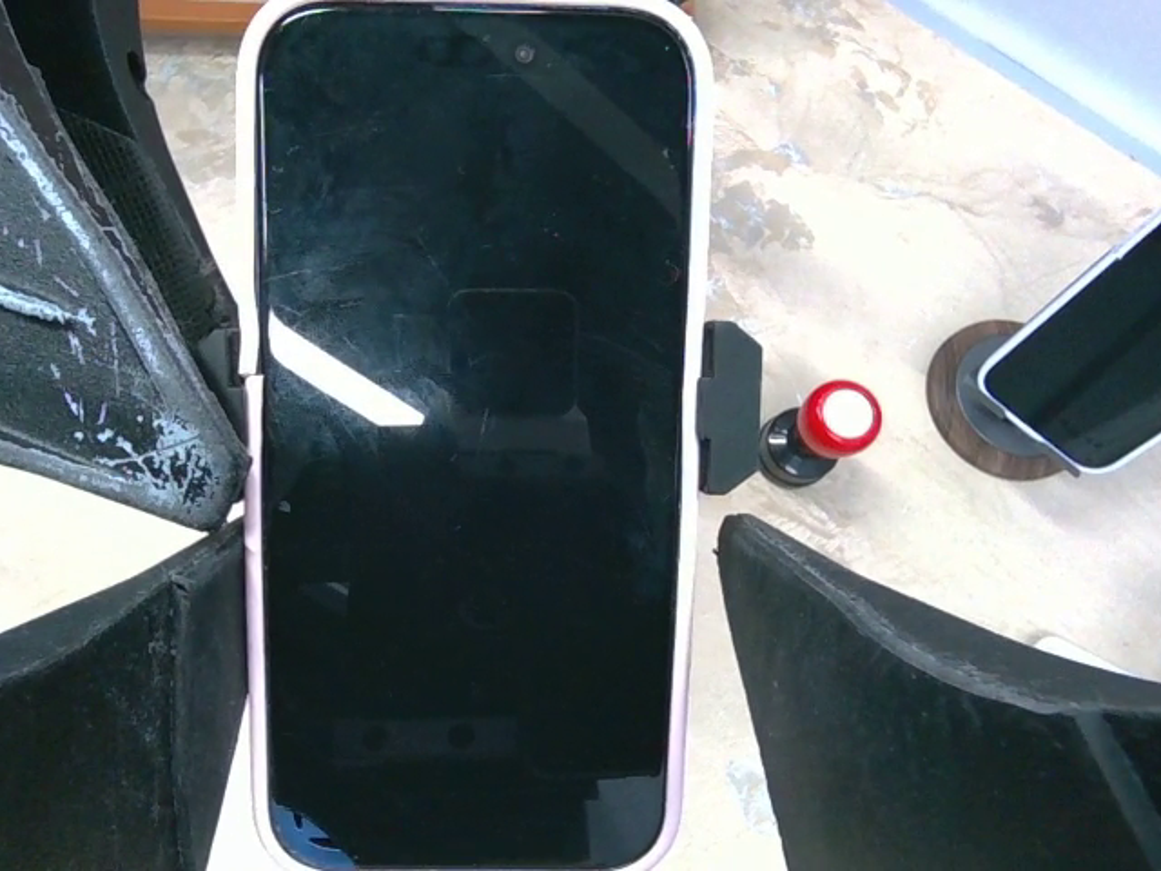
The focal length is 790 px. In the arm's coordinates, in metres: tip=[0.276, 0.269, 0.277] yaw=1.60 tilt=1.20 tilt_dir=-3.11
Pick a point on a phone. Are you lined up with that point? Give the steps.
Phone: pixel (476, 135)
Where the gripper would land if it went straight down: (496, 528)
Error right in the image ≈ -0.003 m
Error up in the image ≈ 0.052 m
Image right, in the arm's axes = (cos(yaw), sin(yaw)) = (cos(1.60), sin(1.60)) = (-0.029, 1.000)
Image up, in the arm's axes = (-sin(yaw), cos(yaw)) = (-1.000, -0.029)
Move = error right * image right + error up * image up = -0.003 * (-0.029, 1.000) + 0.052 * (-1.000, -0.029) = (-0.052, -0.005) m
Target = tip + move = (0.276, 0.269) + (-0.052, -0.005) = (0.224, 0.264) m
Length of the move = sqrt((-0.052)^2 + (-0.005)^2) = 0.052 m
Lined up (within 0.02 m)? 0.052 >= 0.02, so no
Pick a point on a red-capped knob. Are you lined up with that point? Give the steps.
Red-capped knob: pixel (839, 412)
Where the gripper would land if it went straight down: (496, 528)
Error right in the image ≈ 0.156 m
Error up in the image ≈ 0.094 m
Image right, in the arm's axes = (cos(yaw), sin(yaw)) = (cos(1.60), sin(1.60)) = (-0.029, 1.000)
Image up, in the arm's axes = (-sin(yaw), cos(yaw)) = (-1.000, -0.029)
Move = error right * image right + error up * image up = 0.156 * (-0.029, 1.000) + 0.094 * (-1.000, -0.029) = (-0.099, 0.153) m
Target = tip + move = (0.276, 0.269) + (-0.099, 0.153) = (0.177, 0.422) m
Length of the move = sqrt((-0.099)^2 + 0.153^2) = 0.182 m
Lined up (within 0.02 m)? 0.182 >= 0.02, so no
